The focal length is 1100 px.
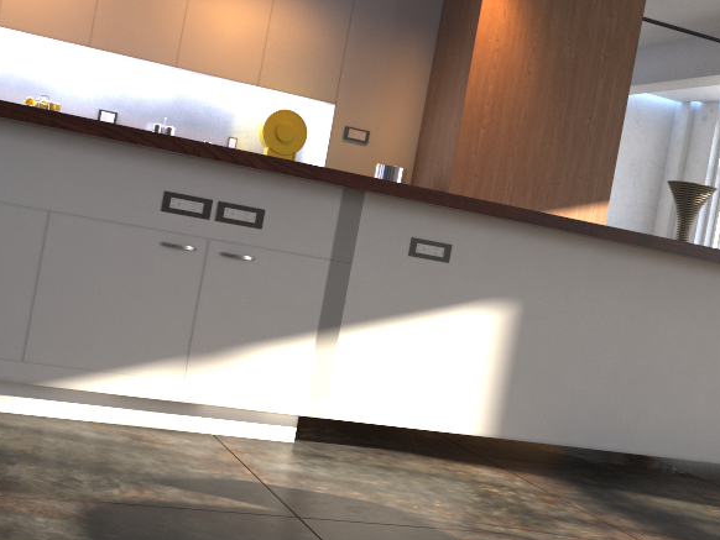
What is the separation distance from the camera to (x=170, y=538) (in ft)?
8.10

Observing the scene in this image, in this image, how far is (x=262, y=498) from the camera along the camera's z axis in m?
2.98

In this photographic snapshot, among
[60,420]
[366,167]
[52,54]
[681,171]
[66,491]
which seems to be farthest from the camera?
[681,171]

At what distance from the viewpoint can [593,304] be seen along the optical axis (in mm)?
4192

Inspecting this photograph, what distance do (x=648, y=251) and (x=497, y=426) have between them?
92cm

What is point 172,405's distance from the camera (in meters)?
3.70

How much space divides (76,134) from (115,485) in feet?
3.86

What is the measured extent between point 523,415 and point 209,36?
320cm

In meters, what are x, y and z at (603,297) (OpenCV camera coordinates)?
(0.94, 0.10, 4.20)

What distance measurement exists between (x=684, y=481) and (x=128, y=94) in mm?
3754

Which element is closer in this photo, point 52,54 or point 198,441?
point 198,441

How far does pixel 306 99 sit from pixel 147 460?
12.2ft

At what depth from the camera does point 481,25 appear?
6.24 meters

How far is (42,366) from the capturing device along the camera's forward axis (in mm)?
3488

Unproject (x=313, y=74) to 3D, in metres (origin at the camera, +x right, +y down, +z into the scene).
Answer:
(-0.28, -1.16, 6.49)

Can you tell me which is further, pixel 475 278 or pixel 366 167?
pixel 366 167

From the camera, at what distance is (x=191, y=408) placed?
3728 mm

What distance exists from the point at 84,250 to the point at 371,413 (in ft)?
3.79

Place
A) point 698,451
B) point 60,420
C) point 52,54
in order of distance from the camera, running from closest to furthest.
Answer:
point 60,420 < point 698,451 < point 52,54

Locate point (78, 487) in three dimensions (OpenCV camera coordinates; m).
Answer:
(-0.70, 0.55, 2.76)

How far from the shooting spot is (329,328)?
150 inches

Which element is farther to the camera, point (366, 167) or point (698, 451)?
point (366, 167)

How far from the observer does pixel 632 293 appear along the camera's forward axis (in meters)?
4.25
